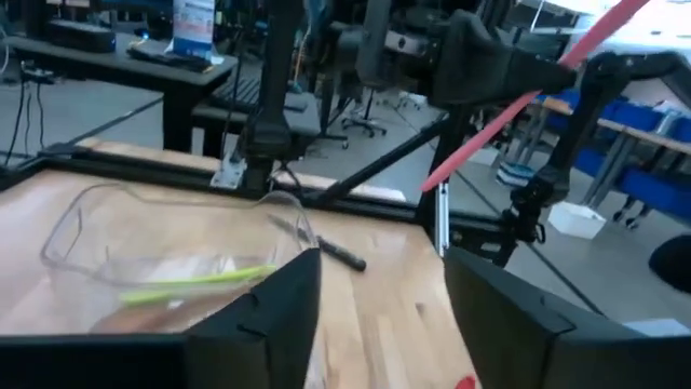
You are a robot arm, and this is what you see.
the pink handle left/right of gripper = right
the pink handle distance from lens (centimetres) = 19.4
